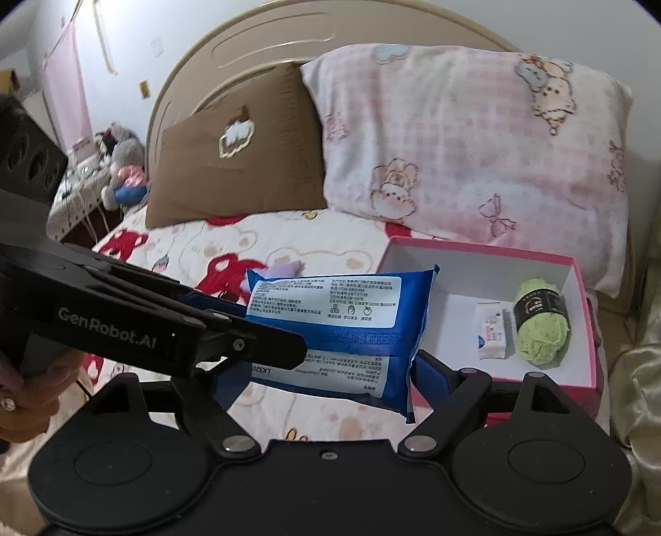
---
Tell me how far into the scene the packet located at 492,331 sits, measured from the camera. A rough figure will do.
Judging by eye, the packet located at 492,331 is 38 cm from the camera.
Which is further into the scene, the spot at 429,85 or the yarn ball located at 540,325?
Looking at the spot at 429,85 and the yarn ball located at 540,325, the one further back is the spot at 429,85.
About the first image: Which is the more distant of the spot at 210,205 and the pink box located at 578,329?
Measured from the camera, the farther of the spot at 210,205 and the pink box located at 578,329 is the spot at 210,205.
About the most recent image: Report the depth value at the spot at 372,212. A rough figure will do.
From where the picture was taken, the spot at 372,212 is about 63 cm away.
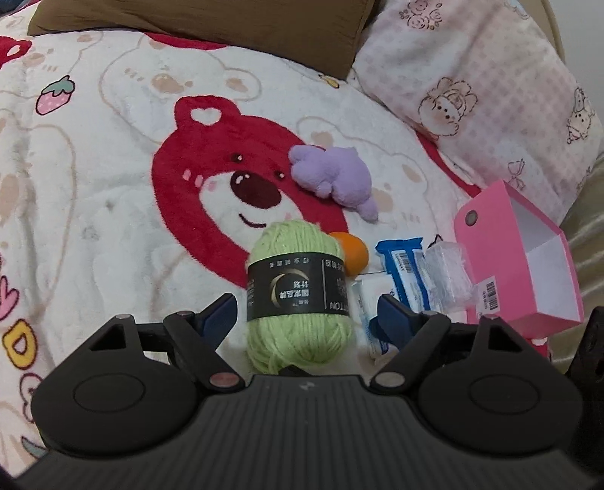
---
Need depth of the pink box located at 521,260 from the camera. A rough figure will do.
The distance between the lens and the pink box located at 521,260 is 27 cm.
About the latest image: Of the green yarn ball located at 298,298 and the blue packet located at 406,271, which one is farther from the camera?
Of the blue packet located at 406,271 and the green yarn ball located at 298,298, the one farther from the camera is the blue packet.
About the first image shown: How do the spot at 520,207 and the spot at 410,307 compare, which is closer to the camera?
Comparing the spot at 520,207 with the spot at 410,307, the nearer to the camera is the spot at 410,307.
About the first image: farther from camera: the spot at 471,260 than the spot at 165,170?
No
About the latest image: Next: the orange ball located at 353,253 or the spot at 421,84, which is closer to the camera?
In the comparison between the orange ball located at 353,253 and the spot at 421,84, the closer to the camera is the orange ball located at 353,253.
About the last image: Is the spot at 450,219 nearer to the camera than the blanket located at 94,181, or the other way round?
Of the spot at 450,219 and the blanket located at 94,181, the one nearer the lens is the blanket located at 94,181.
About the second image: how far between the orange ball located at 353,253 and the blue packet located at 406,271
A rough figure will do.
Between the orange ball located at 353,253 and the blue packet located at 406,271, the distance is 7 cm.
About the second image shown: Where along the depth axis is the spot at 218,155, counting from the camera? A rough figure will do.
Measured from the camera, the spot at 218,155 is 27 cm away.
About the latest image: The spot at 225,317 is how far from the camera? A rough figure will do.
The distance between the lens and the spot at 225,317 is 13 cm.
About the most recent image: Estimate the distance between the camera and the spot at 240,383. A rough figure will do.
The camera is separated from the spot at 240,383 by 6 cm.
